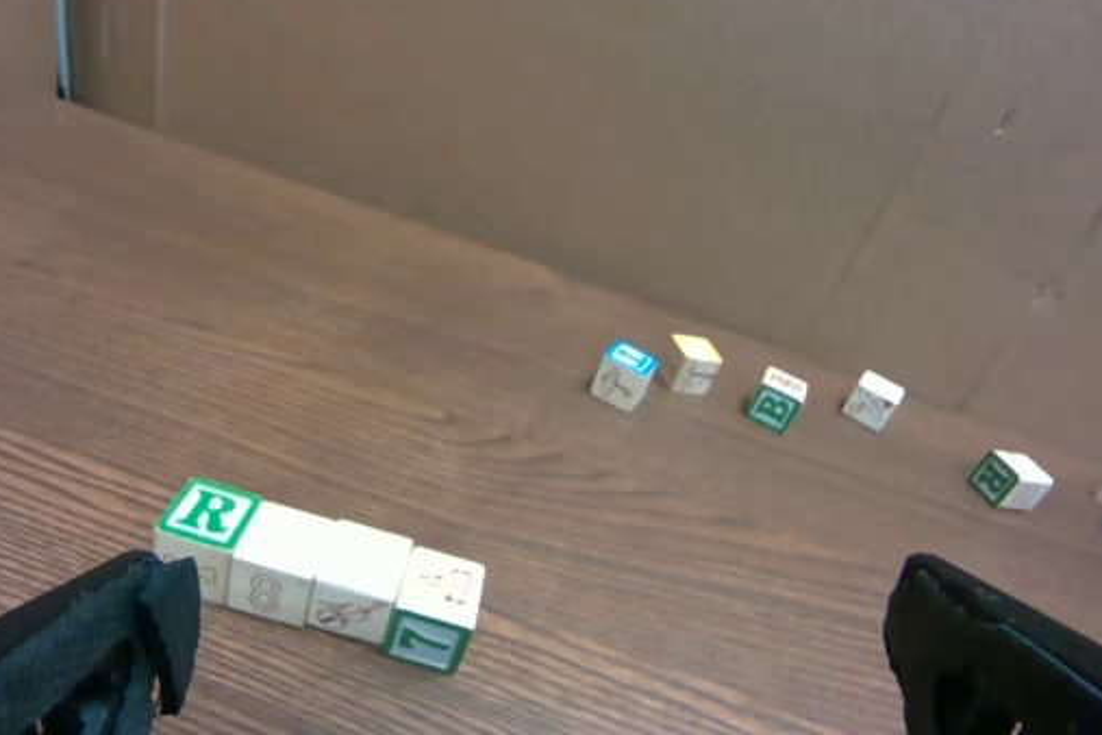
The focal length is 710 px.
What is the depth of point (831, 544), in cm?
40.1
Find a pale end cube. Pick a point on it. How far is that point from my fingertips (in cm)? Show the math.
Where the fingertips would meet: pixel (505, 595), depth ~ 9.5 cm
Pale end cube: pixel (359, 579), depth ~ 25.7 cm
Forward = object depth - fingertip depth = 25.7 - 9.5 = 16.2 cm
Right of the fingertips ~ -5.5 cm
Down from the fingertips ~ 5.2 cm
Distance = sqrt(forward**2 + right**2 + down**2) = sqrt(16.2**2 + (-5.5)**2 + 5.2**2) = 17.9 cm
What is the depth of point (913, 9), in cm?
49.3
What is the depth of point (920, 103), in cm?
51.8
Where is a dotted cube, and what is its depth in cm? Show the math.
Position in the image: (1011, 481)
Edges: (990, 503), (1029, 460)
Size in pixels = sqrt((1029 - 990)**2 + (503 - 460)**2) = 58 px
Real size ~ 4.0 cm
Distance from the camera = focal length * real size / size in pixels = 710 * 4.0 / 58 = 49.0 cm
